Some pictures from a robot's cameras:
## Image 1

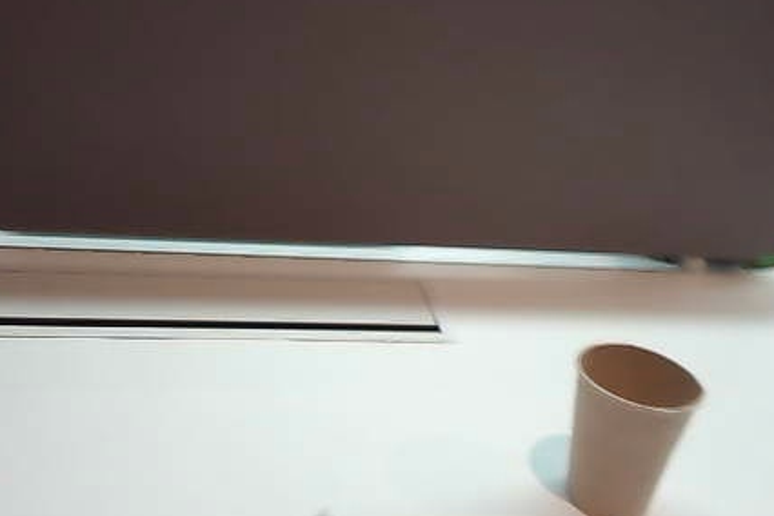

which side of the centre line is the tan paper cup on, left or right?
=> right
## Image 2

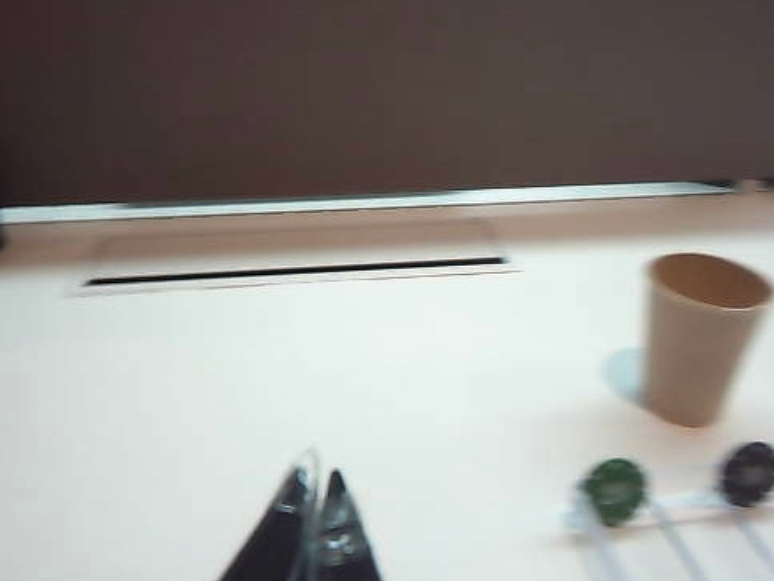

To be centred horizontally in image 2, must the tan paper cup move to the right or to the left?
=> left
